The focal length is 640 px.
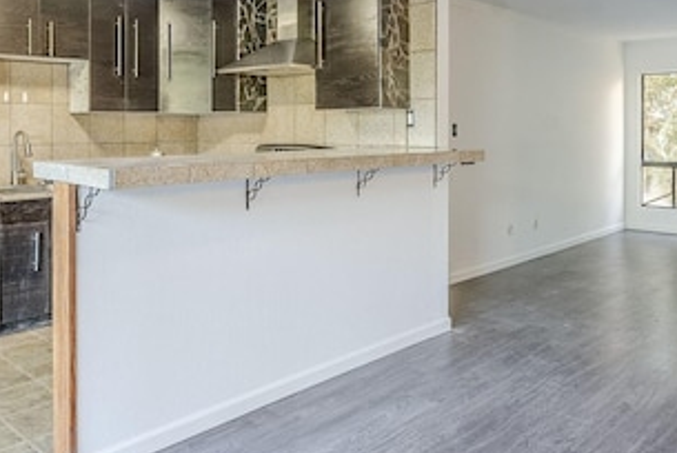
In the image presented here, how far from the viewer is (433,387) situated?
11.7 ft

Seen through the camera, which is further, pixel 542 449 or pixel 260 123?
pixel 260 123

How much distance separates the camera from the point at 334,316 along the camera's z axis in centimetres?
363

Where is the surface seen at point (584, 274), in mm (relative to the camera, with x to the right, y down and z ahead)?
(2271, 400, 6316)

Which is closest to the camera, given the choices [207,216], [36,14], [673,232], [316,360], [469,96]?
[207,216]

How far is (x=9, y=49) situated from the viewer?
4.09 meters

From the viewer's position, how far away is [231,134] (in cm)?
570

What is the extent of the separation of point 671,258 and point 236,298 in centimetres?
570

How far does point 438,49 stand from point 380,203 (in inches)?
43.6

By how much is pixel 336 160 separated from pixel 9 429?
1957 mm

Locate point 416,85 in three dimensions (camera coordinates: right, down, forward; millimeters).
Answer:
(502, -949, 4196)

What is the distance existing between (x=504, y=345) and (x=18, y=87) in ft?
12.9

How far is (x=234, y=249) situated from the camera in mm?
3018

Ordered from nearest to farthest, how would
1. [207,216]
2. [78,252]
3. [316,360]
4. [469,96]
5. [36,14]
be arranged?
1. [78,252]
2. [207,216]
3. [316,360]
4. [36,14]
5. [469,96]

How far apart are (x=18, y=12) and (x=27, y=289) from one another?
1920 mm

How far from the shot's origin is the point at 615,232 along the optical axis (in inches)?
347

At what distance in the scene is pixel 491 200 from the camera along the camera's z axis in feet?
20.7

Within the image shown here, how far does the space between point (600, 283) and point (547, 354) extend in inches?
84.9

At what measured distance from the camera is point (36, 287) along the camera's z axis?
168 inches

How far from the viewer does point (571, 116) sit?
7.61 meters

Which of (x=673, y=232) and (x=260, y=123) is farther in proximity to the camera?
(x=673, y=232)

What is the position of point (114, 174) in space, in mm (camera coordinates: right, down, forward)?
(-797, -188, 2179)

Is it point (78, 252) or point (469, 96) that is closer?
point (78, 252)
